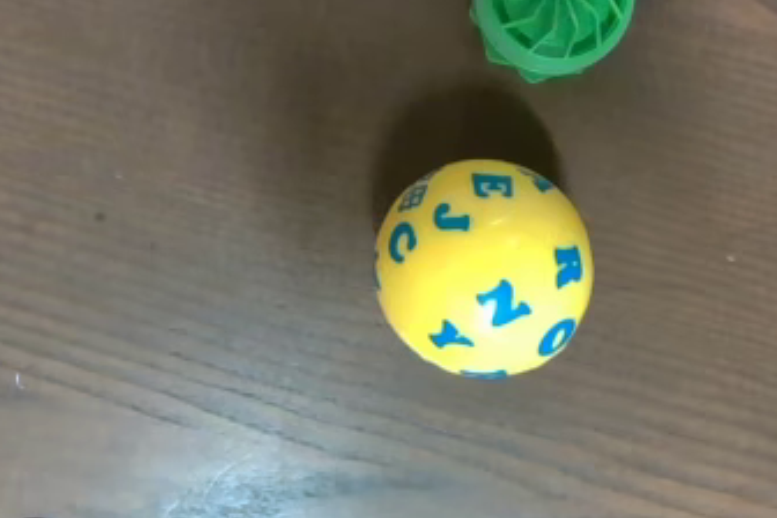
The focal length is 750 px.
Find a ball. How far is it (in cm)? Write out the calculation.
Position in the image: (484, 264)
Edge pixels: (375, 269), (593, 269)
Apparent span = 593 - 375 = 218 px
Physical span: about 6.2 cm
Depth = focal length * physical span / apparent span = 750 * 6.2 / 218 = 21.3 cm
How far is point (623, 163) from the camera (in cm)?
26.6
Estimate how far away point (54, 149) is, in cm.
25.1
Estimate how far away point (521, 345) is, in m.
0.208
